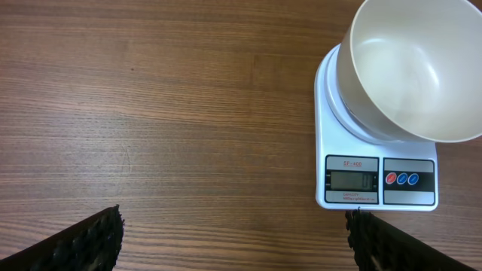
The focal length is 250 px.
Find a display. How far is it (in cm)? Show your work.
Position in the image: (347, 181)
Opposite edges: (330, 181), (372, 181)
Size in pixels = 372 − 330 = 42 px
Real size ≈ 5.1 cm
Depth = focal length × real size / size in pixels = 250 × 5.1 / 42 = 30.4 cm
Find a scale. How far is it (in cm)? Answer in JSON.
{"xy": [377, 169], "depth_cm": 28.8}
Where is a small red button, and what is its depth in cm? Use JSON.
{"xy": [390, 178], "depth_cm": 28.9}
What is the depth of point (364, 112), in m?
0.234
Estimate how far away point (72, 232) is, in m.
0.071
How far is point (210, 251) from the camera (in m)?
0.269
